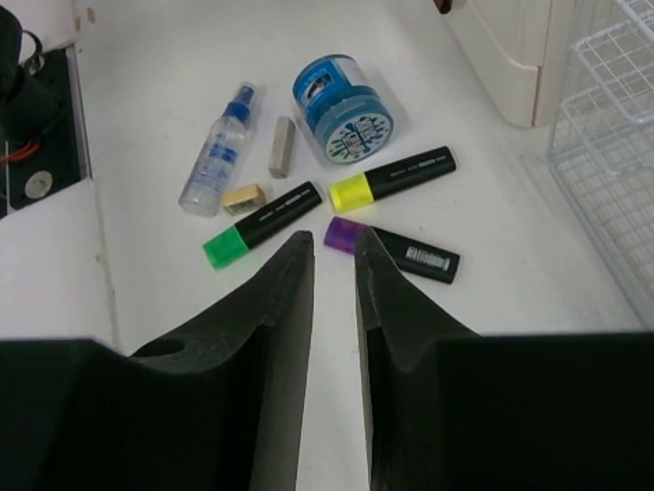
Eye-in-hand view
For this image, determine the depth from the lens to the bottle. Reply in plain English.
Maybe 47.8 cm.

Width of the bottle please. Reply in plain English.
About 3.0 cm.

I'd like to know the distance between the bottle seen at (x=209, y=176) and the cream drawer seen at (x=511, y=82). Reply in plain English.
Somewhere around 26.1 cm.

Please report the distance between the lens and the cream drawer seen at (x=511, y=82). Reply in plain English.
Roughly 41.1 cm from the viewpoint.

